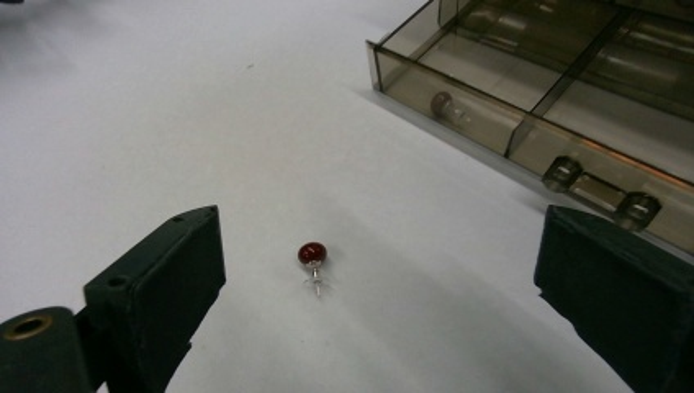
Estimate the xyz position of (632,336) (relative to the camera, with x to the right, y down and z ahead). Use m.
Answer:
(0.051, 0.025, 0.064)

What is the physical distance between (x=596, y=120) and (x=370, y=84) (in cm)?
10.9

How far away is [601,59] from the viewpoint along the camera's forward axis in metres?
0.167

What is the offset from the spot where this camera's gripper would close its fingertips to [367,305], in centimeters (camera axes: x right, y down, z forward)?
(-0.1, 3.4, 1.9)

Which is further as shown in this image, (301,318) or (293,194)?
(293,194)

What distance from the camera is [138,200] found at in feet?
0.583

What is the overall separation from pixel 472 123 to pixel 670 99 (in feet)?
0.284

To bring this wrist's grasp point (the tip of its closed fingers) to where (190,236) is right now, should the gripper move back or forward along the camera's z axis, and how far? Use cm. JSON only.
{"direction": "back", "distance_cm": 3.8}

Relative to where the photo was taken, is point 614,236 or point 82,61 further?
point 82,61

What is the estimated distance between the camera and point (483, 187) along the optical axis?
5.90 inches

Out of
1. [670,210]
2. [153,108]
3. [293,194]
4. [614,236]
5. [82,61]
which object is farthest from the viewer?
[82,61]

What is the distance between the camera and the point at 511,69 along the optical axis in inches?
7.23

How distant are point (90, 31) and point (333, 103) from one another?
0.235 m

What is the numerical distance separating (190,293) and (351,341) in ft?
0.225

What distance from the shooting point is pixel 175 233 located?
0.074 meters

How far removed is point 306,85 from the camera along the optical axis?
20.4cm

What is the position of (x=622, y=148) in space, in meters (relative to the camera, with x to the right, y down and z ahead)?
(0.117, -0.020, 0.149)

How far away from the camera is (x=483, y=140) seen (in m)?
0.156

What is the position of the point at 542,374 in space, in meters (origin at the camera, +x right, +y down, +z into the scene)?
(0.062, 0.056, 0.111)

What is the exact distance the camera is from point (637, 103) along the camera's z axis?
160 mm

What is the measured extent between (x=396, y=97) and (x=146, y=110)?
153 mm

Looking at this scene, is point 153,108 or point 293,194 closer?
point 293,194

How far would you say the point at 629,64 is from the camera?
16.0 cm

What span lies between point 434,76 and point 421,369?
11.3 centimetres

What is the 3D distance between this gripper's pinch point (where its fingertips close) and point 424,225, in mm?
40

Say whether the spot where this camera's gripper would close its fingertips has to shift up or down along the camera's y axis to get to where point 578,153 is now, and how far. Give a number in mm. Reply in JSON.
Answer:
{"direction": "up", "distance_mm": 22}

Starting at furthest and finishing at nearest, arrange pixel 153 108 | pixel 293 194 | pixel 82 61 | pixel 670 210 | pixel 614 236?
pixel 82 61 → pixel 153 108 → pixel 293 194 → pixel 670 210 → pixel 614 236
